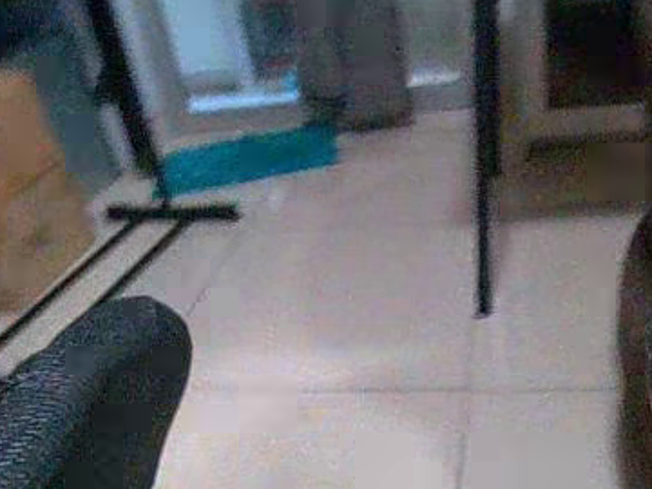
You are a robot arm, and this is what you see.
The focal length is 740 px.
| pixel (632, 259) distance to camera (inches) | 30 |
| depth to pixel (433, 462) (inches) | 39 |
| sensor-to-pixel (482, 102) distance (inches) | 42 |
| pixel (127, 363) camera depth (inches) | 3 |
| distance from camera to pixel (76, 417) (inches) | 3 |
| pixel (576, 482) range from camera (inches) | 36 |
| pixel (462, 457) z distance from camera (inches) | 39 |
